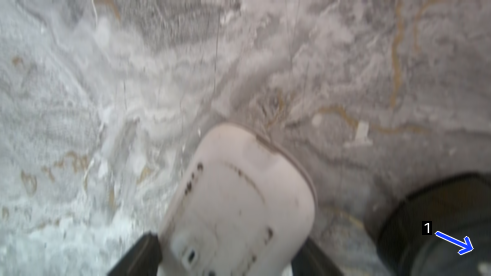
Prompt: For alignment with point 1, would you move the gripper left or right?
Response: Right

